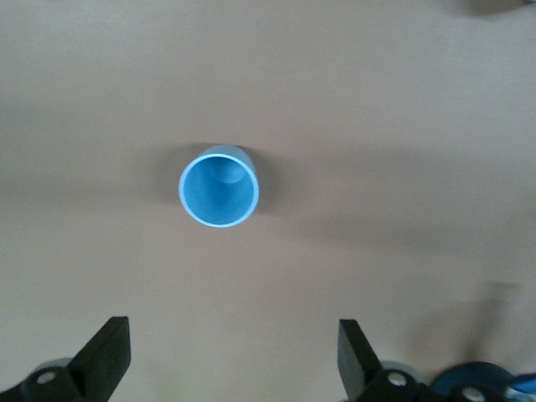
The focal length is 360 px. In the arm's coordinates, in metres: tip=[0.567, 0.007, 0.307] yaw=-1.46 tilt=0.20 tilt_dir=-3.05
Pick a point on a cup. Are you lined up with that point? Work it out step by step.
Cup: at (218, 183)
Spot straight below the gripper: (250, 169)
Error right in the image ~ -0.041 m
Error up in the image ~ -0.016 m
Image right, in the arm's axes = (cos(yaw), sin(yaw)) = (cos(-1.46), sin(-1.46)) = (0.111, -0.994)
Image up, in the arm's axes = (-sin(yaw), cos(yaw)) = (0.994, 0.111)
Move = error right * image right + error up * image up = -0.041 * (0.111, -0.994) + (-0.016) * (0.994, 0.111) = (-0.020, 0.039) m
Target = tip + move = (0.567, 0.007) + (-0.020, 0.039) = (0.547, 0.046) m
Length of the move = sqrt((-0.020)**2 + 0.039**2) = 0.044 m
Lined up (within 0.02 m)? 0.044 >= 0.02, so no
